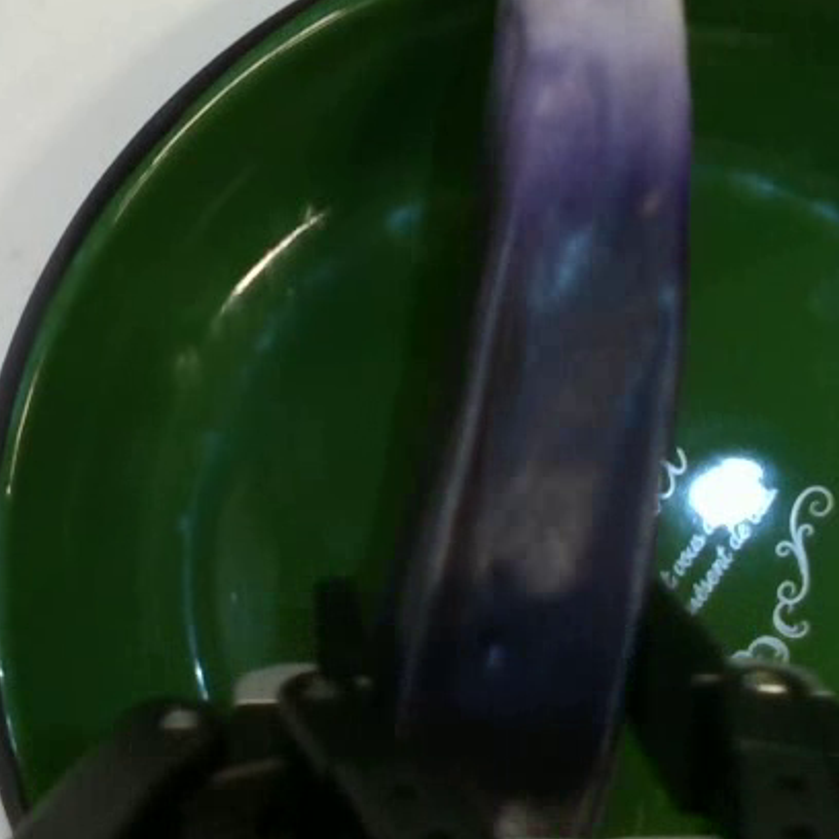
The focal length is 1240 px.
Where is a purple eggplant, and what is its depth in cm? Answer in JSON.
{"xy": [560, 346], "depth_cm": 17.7}
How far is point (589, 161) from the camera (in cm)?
18.2
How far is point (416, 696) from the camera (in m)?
0.175
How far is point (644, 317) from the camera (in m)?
0.177
